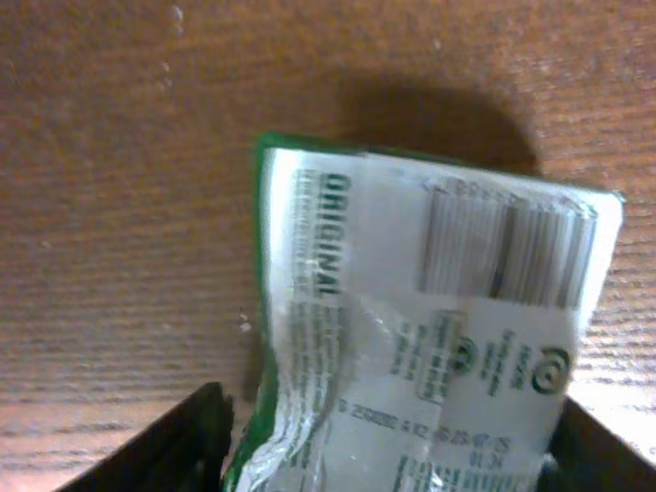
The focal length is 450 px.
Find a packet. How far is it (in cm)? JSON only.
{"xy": [435, 260], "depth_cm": 6.2}
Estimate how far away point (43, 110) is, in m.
0.09
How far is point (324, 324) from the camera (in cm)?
6.5
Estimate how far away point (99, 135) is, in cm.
9.4
